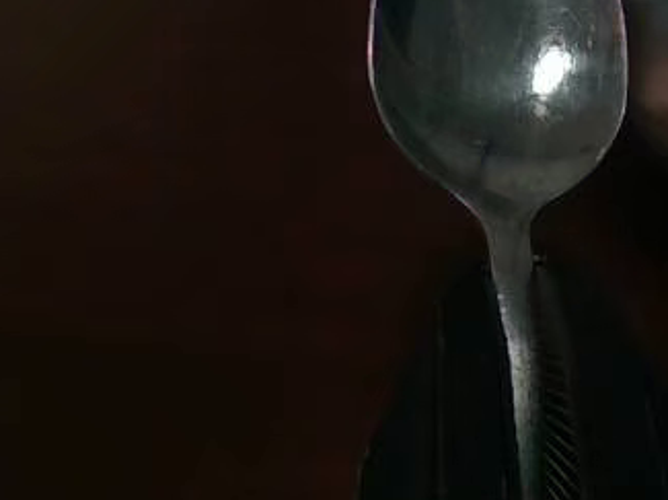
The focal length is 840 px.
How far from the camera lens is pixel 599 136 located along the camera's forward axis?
120 mm

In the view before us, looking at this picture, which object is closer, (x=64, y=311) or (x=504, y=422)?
(x=504, y=422)

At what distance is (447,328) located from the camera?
8.5 centimetres

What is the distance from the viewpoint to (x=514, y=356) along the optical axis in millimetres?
77

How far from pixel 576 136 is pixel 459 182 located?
1.8cm

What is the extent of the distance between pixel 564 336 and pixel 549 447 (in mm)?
11

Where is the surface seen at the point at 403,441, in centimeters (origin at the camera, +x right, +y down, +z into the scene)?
(0.6, 1.7, 7.6)

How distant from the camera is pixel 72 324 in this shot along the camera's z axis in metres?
0.199

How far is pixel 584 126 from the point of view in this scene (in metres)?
0.118

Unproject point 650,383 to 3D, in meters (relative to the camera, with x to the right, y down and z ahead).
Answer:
(0.029, 0.012, 0.076)

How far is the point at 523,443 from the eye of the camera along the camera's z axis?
2.83 inches

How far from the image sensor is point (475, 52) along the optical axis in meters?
0.122

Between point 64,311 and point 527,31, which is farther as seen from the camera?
point 64,311

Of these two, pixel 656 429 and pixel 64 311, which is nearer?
pixel 656 429

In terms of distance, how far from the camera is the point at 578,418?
73mm
